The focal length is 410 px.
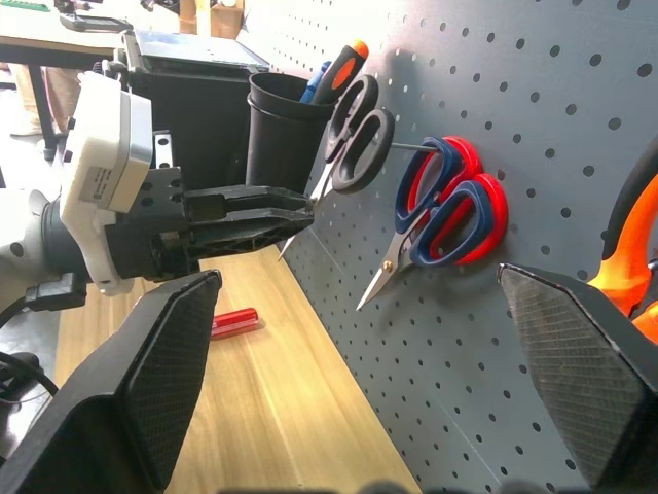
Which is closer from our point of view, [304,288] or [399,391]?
[399,391]

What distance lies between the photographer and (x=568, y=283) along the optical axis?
8.2 centimetres

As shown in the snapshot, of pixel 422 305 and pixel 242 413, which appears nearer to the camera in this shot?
pixel 422 305

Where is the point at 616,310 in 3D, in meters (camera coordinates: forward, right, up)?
(0.073, 0.054, -0.012)

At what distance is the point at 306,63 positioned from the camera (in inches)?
19.93

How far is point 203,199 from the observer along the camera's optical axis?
232 mm

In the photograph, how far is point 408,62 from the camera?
1.049 ft

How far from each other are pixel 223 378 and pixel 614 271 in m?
0.36

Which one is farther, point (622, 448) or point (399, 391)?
point (399, 391)

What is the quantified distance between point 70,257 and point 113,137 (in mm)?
89

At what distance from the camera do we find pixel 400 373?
0.36 meters

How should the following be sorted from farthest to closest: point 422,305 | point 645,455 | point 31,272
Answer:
point 422,305 → point 31,272 → point 645,455

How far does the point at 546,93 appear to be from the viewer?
0.22m

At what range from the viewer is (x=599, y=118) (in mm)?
195

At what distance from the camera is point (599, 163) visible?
19.6cm

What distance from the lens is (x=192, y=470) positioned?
33.3 cm

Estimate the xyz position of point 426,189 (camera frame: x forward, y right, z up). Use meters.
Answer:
(0.294, 0.075, 0.040)

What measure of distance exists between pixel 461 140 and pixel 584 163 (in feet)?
0.27

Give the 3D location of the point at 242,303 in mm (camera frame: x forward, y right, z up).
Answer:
(522, -104, -75)

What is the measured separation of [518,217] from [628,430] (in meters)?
0.20

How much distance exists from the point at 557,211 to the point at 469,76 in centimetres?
10.9

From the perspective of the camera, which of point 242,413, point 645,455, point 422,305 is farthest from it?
point 242,413

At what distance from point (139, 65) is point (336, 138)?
598 mm
